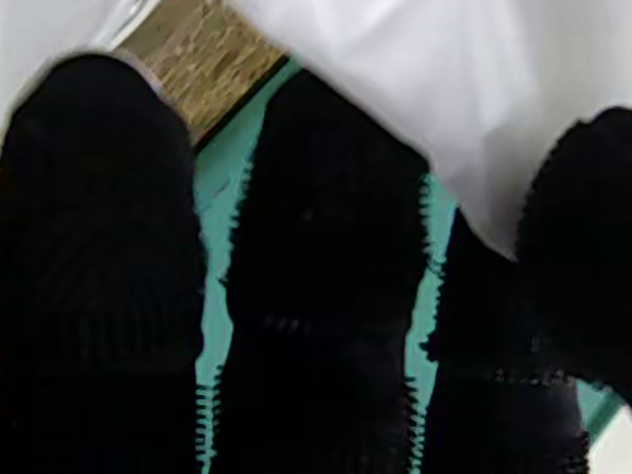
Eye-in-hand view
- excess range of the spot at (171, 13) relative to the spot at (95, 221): 110 millimeters.
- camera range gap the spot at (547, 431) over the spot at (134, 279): 23 millimeters.
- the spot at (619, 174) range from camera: 80 millimeters.
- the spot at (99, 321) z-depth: 82 millimeters.
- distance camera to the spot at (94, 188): 83 millimeters.
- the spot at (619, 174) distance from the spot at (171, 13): 137 millimeters.
